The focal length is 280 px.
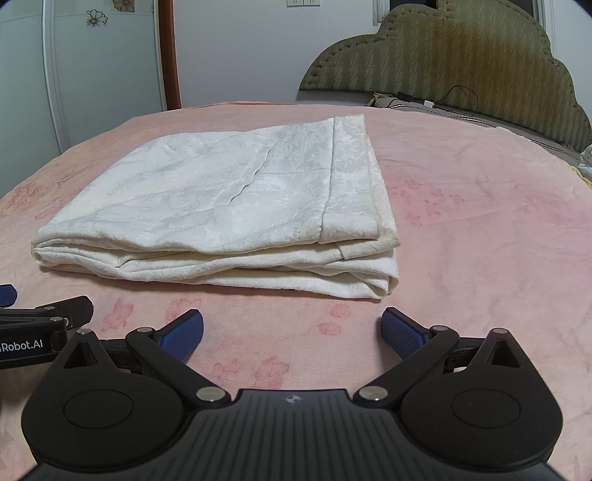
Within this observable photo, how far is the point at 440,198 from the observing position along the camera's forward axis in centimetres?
26.7

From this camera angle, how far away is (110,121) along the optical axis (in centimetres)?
87.3

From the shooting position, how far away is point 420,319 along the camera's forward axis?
0.524 ft

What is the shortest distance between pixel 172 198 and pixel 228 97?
1418 millimetres

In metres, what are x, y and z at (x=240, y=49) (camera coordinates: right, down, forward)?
(-0.313, -1.075, 1.165)

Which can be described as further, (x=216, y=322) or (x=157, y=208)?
(x=157, y=208)

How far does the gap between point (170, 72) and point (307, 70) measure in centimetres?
76.4

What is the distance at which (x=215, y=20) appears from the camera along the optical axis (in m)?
1.05

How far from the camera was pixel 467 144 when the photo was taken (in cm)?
44.2

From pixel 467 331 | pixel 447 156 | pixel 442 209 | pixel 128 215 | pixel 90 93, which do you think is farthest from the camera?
pixel 90 93

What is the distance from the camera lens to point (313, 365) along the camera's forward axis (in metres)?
0.14

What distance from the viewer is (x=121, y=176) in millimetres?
253

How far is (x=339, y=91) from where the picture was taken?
125.8cm

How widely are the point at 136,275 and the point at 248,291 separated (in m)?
0.08

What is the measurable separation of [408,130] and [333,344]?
0.47 metres

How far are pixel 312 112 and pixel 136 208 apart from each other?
1.565 ft

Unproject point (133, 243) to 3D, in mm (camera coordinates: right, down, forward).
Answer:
(-114, -4, 165)

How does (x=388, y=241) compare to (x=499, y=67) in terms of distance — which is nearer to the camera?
(x=388, y=241)

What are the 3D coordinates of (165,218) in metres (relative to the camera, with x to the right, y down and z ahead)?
(-0.103, -0.024, 0.194)

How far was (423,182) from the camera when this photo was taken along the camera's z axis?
298mm

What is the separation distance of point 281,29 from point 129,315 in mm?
1505

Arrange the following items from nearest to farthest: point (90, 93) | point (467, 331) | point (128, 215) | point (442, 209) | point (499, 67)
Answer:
1. point (467, 331)
2. point (128, 215)
3. point (442, 209)
4. point (90, 93)
5. point (499, 67)

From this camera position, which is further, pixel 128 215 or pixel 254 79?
pixel 254 79
